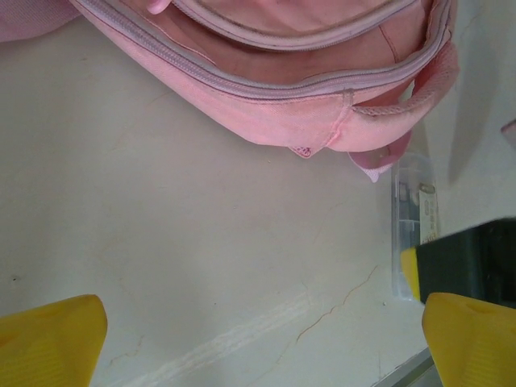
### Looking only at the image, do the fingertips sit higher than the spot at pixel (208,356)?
Yes

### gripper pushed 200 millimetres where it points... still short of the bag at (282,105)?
No

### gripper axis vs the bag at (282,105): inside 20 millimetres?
No

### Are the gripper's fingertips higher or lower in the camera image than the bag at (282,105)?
Lower

